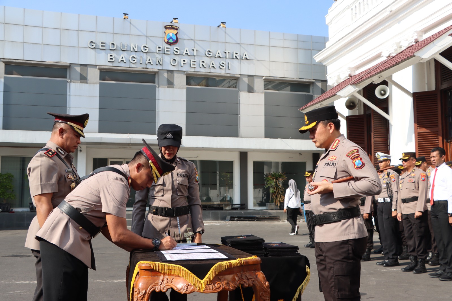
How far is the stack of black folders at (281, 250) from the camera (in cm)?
377.3
